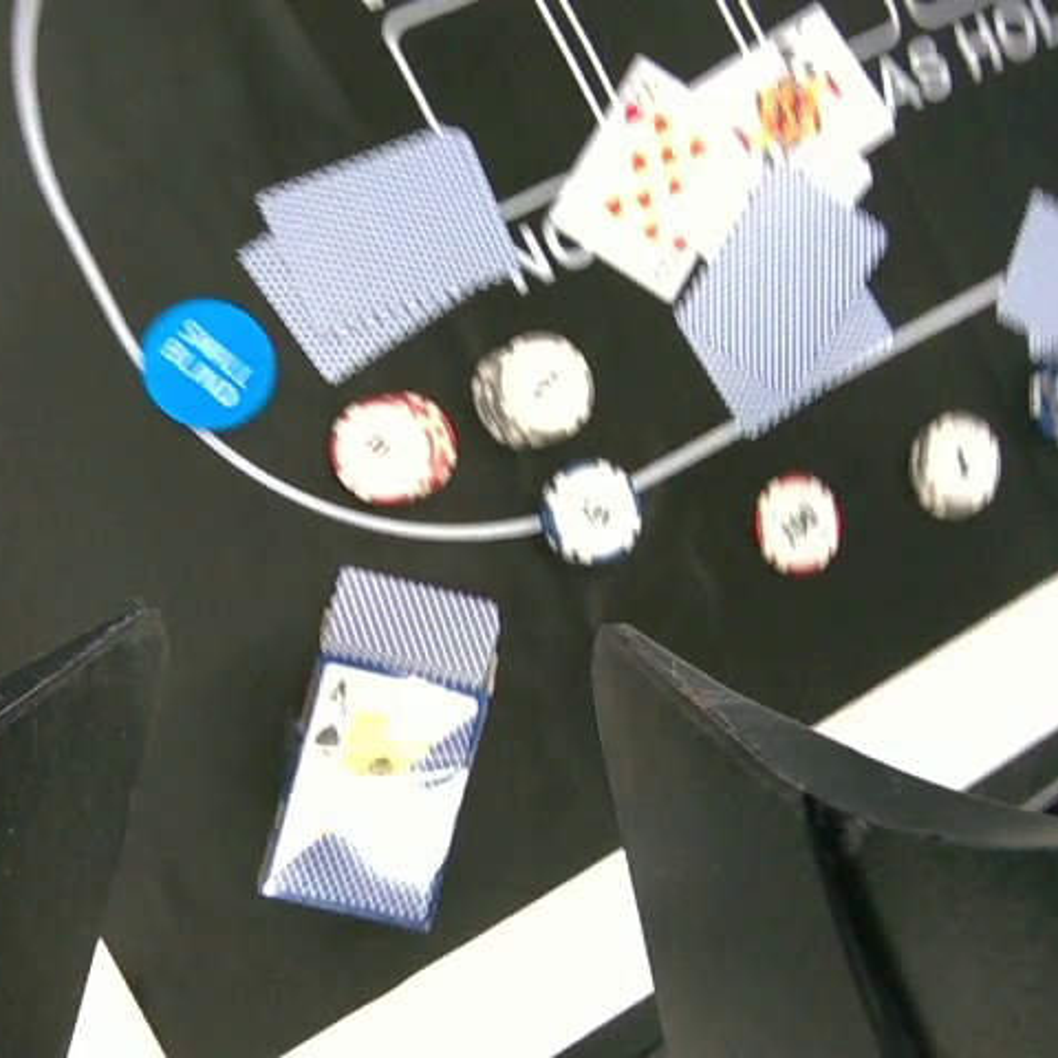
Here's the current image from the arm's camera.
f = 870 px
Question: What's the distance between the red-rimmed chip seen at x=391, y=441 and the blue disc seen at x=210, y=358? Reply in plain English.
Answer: Just about 77 mm.

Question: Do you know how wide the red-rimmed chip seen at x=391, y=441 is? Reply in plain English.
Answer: Close to 49 mm.

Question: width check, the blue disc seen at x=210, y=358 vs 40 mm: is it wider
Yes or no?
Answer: yes

